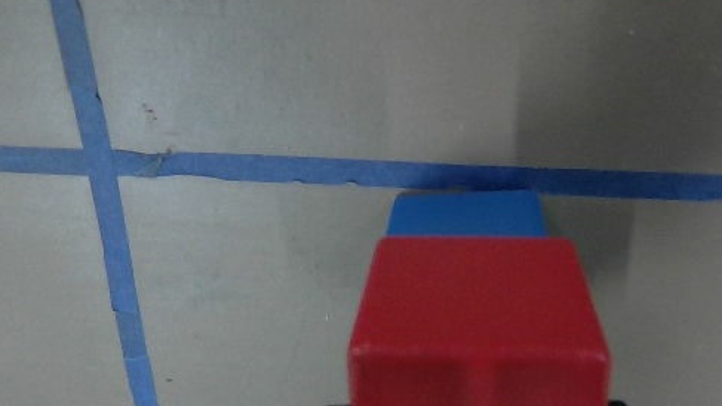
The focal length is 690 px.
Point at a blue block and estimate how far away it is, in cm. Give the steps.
Location: (512, 214)
Edges: (390, 214), (541, 214)
Span in pixels = 541 - 390 = 151 px
Physical span ≈ 4.8 cm
Depth = focal length × physical span / span in pixels = 690 × 4.8 / 151 = 21.9 cm
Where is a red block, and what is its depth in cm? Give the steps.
Location: (479, 356)
Edges: (350, 389), (607, 389)
Span in pixels = 607 - 350 = 257 px
Physical span ≈ 4.9 cm
Depth = focal length × physical span / span in pixels = 690 × 4.9 / 257 = 13.2 cm
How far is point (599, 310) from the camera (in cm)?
24.8
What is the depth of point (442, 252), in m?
0.16
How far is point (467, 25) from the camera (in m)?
0.21
